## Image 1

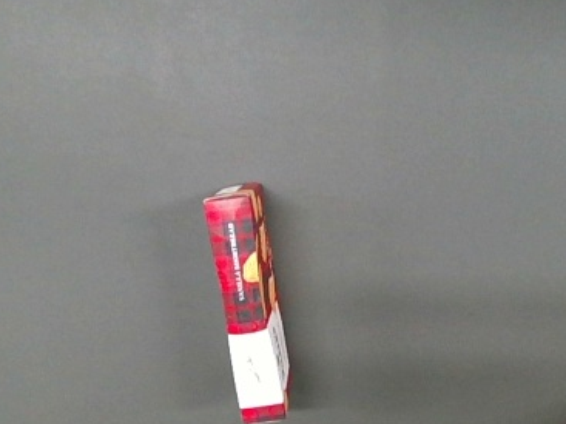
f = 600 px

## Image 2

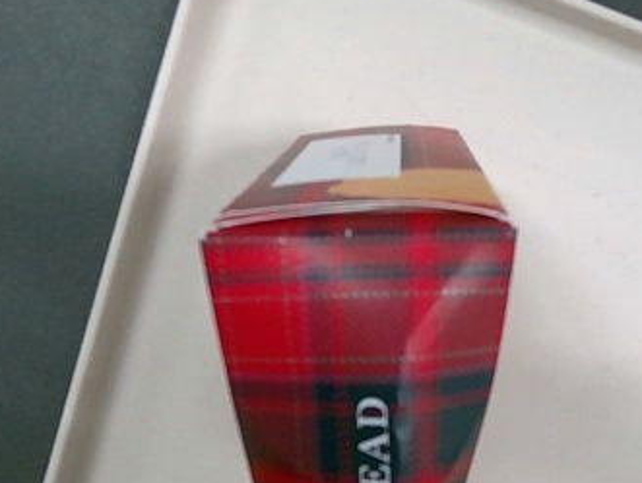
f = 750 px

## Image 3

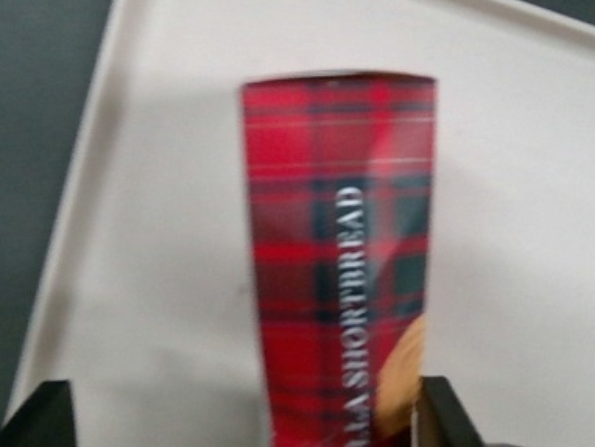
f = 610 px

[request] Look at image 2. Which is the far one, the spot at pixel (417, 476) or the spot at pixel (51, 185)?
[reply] the spot at pixel (51, 185)
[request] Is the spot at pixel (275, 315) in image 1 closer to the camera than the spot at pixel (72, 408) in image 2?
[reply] no
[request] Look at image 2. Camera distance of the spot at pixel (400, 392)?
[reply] approximately 92 mm
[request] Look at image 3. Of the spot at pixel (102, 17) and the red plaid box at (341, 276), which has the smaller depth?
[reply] the red plaid box at (341, 276)
